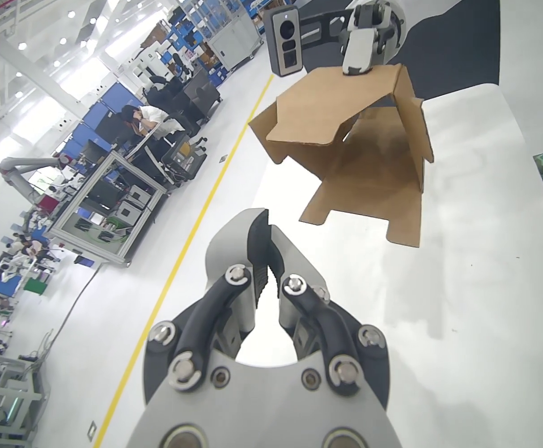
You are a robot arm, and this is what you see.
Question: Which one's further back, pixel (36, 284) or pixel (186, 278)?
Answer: pixel (36, 284)

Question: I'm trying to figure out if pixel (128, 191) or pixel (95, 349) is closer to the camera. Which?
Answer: pixel (95, 349)

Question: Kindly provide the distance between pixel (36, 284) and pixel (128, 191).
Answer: 4.9 meters

